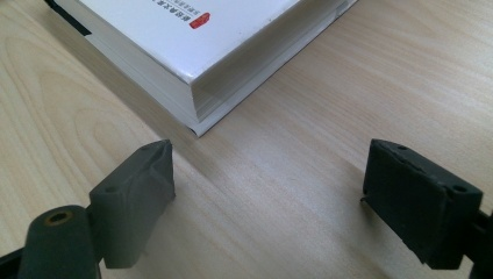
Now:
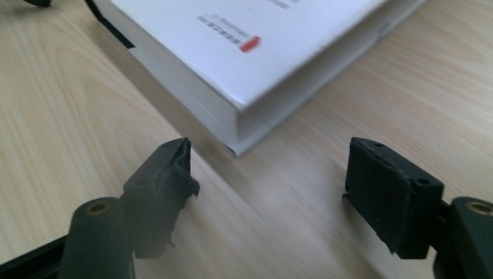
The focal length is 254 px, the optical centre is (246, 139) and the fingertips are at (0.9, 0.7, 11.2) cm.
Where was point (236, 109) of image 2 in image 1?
[188, 85]
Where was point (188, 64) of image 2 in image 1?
[138, 43]
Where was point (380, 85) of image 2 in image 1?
[337, 60]
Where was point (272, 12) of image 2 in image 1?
out of view
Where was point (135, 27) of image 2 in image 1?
[86, 10]
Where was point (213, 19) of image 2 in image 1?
out of view
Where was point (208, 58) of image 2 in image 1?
[158, 36]
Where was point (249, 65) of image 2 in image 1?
[198, 41]
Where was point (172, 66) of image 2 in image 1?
[126, 48]
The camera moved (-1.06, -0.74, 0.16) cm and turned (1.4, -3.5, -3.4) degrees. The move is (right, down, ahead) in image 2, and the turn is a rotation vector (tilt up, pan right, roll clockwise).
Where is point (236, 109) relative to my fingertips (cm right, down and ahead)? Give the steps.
In image 1: (188, 85)
Lens distortion: small
With the camera's turn undone = (188, 85) rotated by (-1.4, 3.5, 3.4) degrees = (207, 89)
Shift in x = 207 − 236 = -29 px
Pixels from centre = 207 − 246 = -39 px
Depth = (focal length × move right − pixels from centre × move ahead) ÷ shift = (254 × (-1.06) − (-39) × 0.16) ÷ (-29) = (-269.24 − (-6.24)) ÷ (-29) = -263 ÷ (-29) = 9.1 cm
Right of the camera = (x − centre x) × depth ÷ focal length = (236 − 246) × 9.1 ÷ 254 = -0.4 cm
Down from the camera = (y − centre y) × depth ÷ focal length = (109 − 139) × 9.1 ÷ 254 = -1.1 cm
Offset = (right, down, depth) − fingertips = (-0.4, -1.1, 9.1) − (0.9, 0.7, 11.2) = (-1.3, -1.8, -2.1) cm
Would closing now pinch that exact spot? no
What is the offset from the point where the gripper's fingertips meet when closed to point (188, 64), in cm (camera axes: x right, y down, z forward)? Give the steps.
In image 1: (138, 43)
Lens distortion: small
With the camera's turn undone = (138, 43) rotated by (-1.4, 3.5, 3.4) degrees = (162, 47)
Shift in x = 162 − 188 = -26 px
Pixels from centre = 162 − 246 = -84 px
Depth = (focal length × move right − pixels from centre × move ahead) ÷ shift = (254 × (-1.06) − (-84) × 0.16) ÷ (-26) = (-269.24 − (-13.44)) ÷ (-26) = -255.8 ÷ (-26) = 9.8 cm
Right of the camera = (x − centre x) × depth ÷ focal length = (188 − 246) × 9.8 ÷ 254 = -2.2 cm
Down from the camera = (y − centre y) × depth ÷ focal length = (64 − 139) × 9.8 ÷ 254 = -2.9 cm
Offset = (right, down, depth) − fingertips = (-2.2, -2.9, 9.8) − (0.9, 0.7, 11.2) = (-3.1, -3.6, -1.4) cm
Would closing now pinch that exact spot? no
